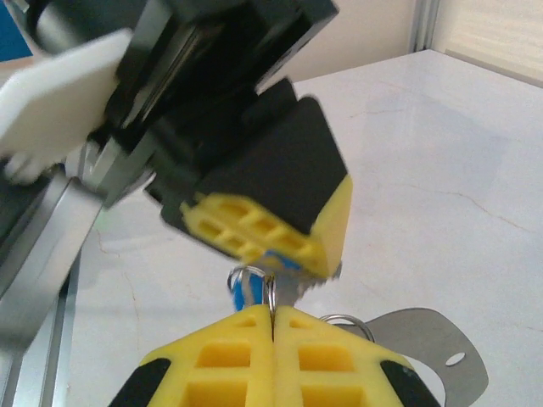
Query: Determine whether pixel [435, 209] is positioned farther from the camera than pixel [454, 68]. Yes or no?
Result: no
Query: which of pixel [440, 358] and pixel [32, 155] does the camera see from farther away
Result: pixel [440, 358]
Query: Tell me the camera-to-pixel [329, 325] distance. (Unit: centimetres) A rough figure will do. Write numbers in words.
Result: eight centimetres
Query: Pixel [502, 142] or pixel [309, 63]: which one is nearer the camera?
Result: pixel [502, 142]
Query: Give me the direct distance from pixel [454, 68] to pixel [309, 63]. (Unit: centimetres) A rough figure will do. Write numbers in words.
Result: twenty-eight centimetres
